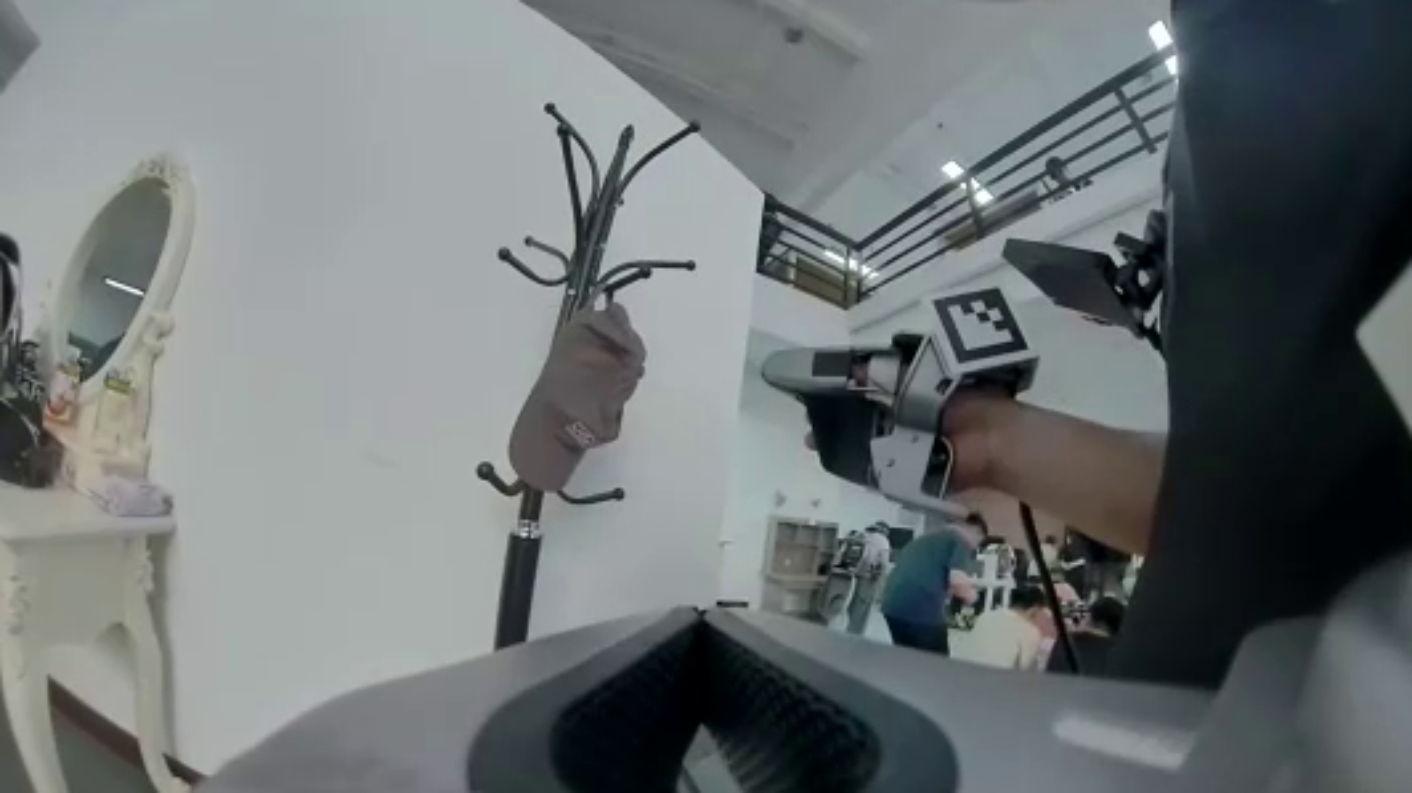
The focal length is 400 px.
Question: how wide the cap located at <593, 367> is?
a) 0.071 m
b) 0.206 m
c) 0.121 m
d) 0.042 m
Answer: c

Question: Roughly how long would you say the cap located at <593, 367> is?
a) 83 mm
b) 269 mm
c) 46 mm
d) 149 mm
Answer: b

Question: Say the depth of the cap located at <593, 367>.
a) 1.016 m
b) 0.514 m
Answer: b

